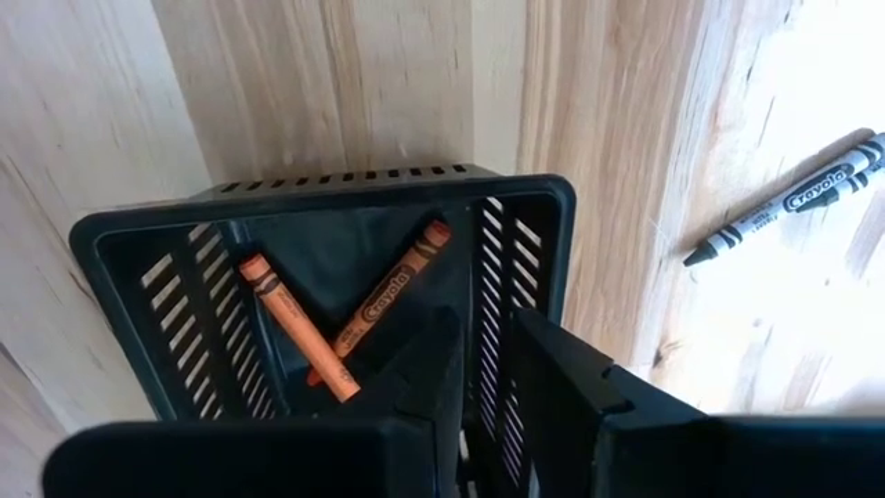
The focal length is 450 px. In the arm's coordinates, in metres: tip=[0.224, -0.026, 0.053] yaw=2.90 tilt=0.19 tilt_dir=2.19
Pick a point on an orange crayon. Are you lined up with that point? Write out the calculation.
Orange crayon: pixel (432, 241)
Spot straight below the gripper: (455, 219)
Error right in the image ≈ -0.010 m
Error up in the image ≈ -0.006 m
Image right, in the arm's axes = (cos(yaw), sin(yaw)) = (cos(2.90), sin(2.90)) = (-0.971, 0.239)
Image up, in the arm's axes = (-sin(yaw), cos(yaw)) = (-0.239, -0.971)
Move = error right × image right + error up × image up = -0.010 × (-0.971, 0.239) + (-0.006) × (-0.239, -0.971) = (0.011, 0.003) m
New position = tip + move = (0.224, -0.026) + (0.011, 0.003) = (0.235, -0.023) m
Length of the move = √(0.011² + 0.003²) = 0.011 m
Lined up (within 0.02 m)? 0.011 < 0.02, so yes
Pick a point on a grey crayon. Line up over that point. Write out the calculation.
Grey crayon: pixel (806, 194)
Spot straight below the gripper: (455, 219)
Error right in the image ≈ 0.146 m
Error up in the image ≈ 0.003 m
Image right, in the arm's axes = (cos(yaw), sin(yaw)) = (cos(2.90), sin(2.90)) = (-0.971, 0.239)
Image up, in the arm's axes = (-sin(yaw), cos(yaw)) = (-0.239, -0.971)
Move = error right × image right + error up × image up = 0.146 × (-0.971, 0.239) + 0.003 × (-0.239, -0.971) = (-0.142, 0.032) m
New position = tip + move = (0.224, -0.026) + (-0.142, 0.032) = (0.082, 0.006) m
Length of the move = √((-0.142)² + 0.032²) = 0.146 m
Lined up to begin with (within 0.02 m)? 0.146 ≥ 0.02, so no
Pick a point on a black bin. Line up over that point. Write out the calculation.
Black bin: pixel (333, 226)
Spot straight below the gripper: (455, 219)
Error right in the image ≈ -0.044 m
Error up in the image ≈ 0.000 m
Image right, in the arm's axes = (cos(yaw), sin(yaw)) = (cos(2.90), sin(2.90)) = (-0.971, 0.239)
Image up, in the arm's axes = (-sin(yaw), cos(yaw)) = (-0.239, -0.971)
Move = error right × image right + error up × image up = -0.044 × (-0.971, 0.239) + 0.000 × (-0.239, -0.971) = (0.043, -0.011) m
New position = tip + move = (0.224, -0.026) + (0.043, -0.011) = (0.267, -0.037) m
Length of the move = √(0.043² + (-0.011)²) = 0.044 m
Lined up to begin with (within 0.02 m)? 0.044 ≥ 0.02, so no
